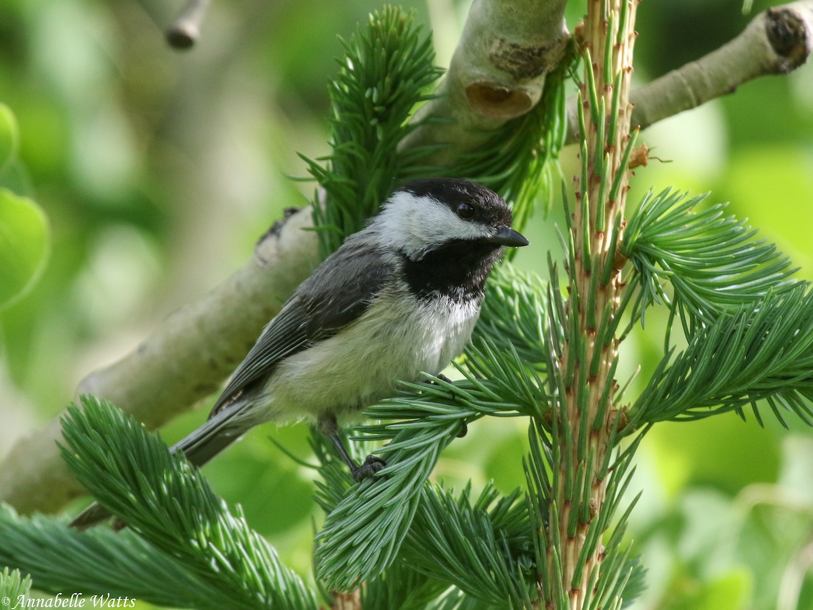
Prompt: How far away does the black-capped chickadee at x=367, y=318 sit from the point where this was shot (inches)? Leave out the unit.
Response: 11.5

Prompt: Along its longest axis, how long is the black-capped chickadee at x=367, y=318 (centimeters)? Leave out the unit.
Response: 12.4

